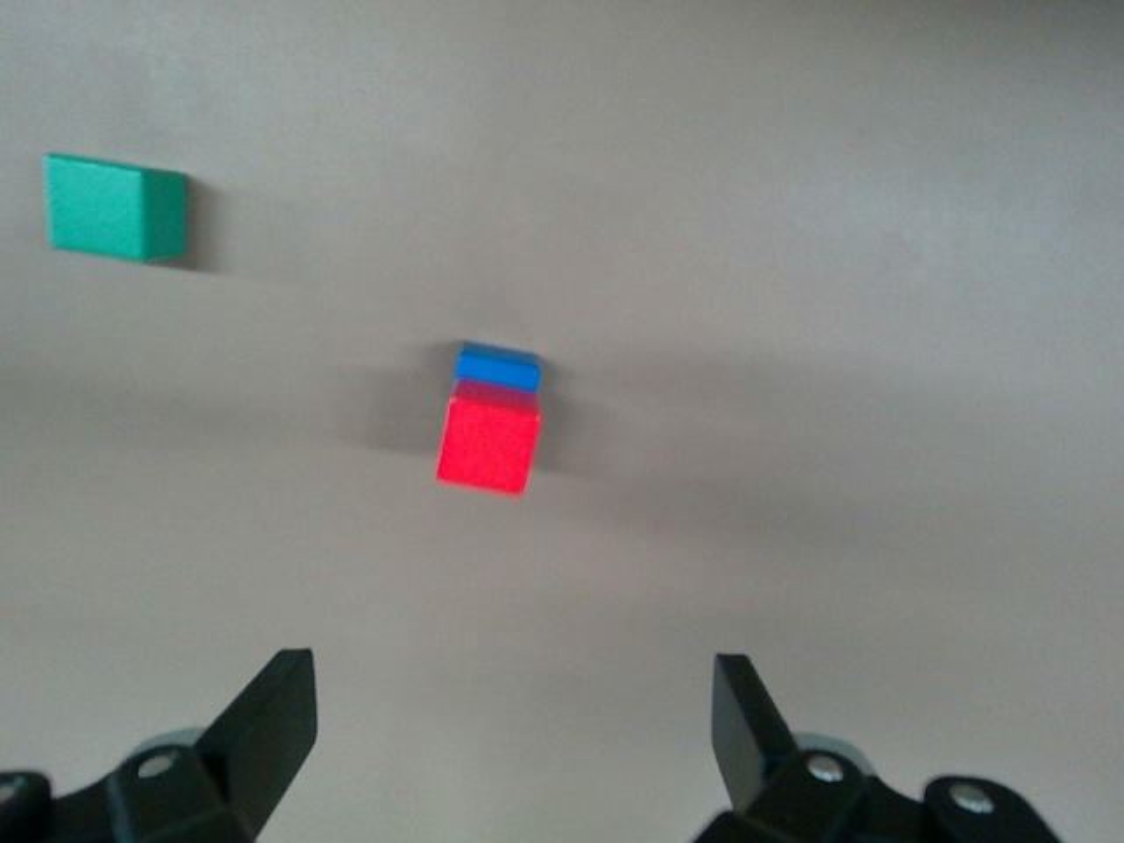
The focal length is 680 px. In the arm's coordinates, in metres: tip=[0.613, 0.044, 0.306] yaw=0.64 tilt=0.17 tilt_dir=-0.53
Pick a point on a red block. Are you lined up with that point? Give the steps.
Red block: at (489, 438)
Going straight down, the gripper lands at: (516, 428)
Gap right in the image ≈ -0.015 m
Gap up in the image ≈ -0.005 m
Image right, in the arm's axes = (cos(yaw), sin(yaw)) = (cos(0.64), sin(0.64)) = (0.802, 0.597)
Image up, in the arm's axes = (-sin(yaw), cos(yaw)) = (-0.597, 0.802)
Move = gap right × image right + gap up × image up = -0.015 × (0.802, 0.597) + (-0.005) × (-0.597, 0.802) = (-0.009, -0.013) m
Goal = tip + move = (0.613, 0.044) + (-0.009, -0.013) = (0.604, 0.031) m
Distance to move = √((-0.009)² + (-0.013)²) = 0.016 m
Lined up (within 0.02 m)? 0.016 < 0.02, so yes
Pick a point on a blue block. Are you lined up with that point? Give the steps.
Blue block: at (504, 367)
Going straight down, the gripper lands at: (516, 428)
Gap right in the image ≈ -0.006 m
Gap up in the image ≈ 0.024 m
Image right, in the arm's axes = (cos(yaw), sin(yaw)) = (cos(0.64), sin(0.64)) = (0.802, 0.597)
Image up, in the arm's axes = (-sin(yaw), cos(yaw)) = (-0.597, 0.802)
Move = gap right × image right + gap up × image up = -0.006 × (0.802, 0.597) + 0.024 × (-0.597, 0.802) = (-0.019, 0.016) m
Goal = tip + move = (0.613, 0.044) + (-0.019, 0.016) = (0.594, 0.060) m
Distance to move = √((-0.019)² + 0.016²) = 0.025 m
Lined up (within 0.02 m)? 0.025 ≥ 0.02, so no
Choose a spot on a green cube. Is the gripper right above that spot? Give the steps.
Green cube: at (108, 209)
Going straight down, the gripper lands at: (516, 428)
Gap right in the image ≈ -0.216 m
Gap up in the image ≈ 0.118 m
Image right, in the arm's axes = (cos(yaw), sin(yaw)) = (cos(0.64), sin(0.64)) = (0.802, 0.597)
Image up, in the arm's axes = (-sin(yaw), cos(yaw)) = (-0.597, 0.802)
Move = gap right × image right + gap up × image up = -0.216 × (0.802, 0.597) + 0.118 × (-0.597, 0.802) = (-0.244, -0.034) m
Goal = tip + move = (0.613, 0.044) + (-0.244, -0.034) = (0.369, 0.010) m
Distance to move = √((-0.244)² + (-0.034)²) = 0.246 m
Lined up (within 0.02 m)? 0.246 ≥ 0.02, so no
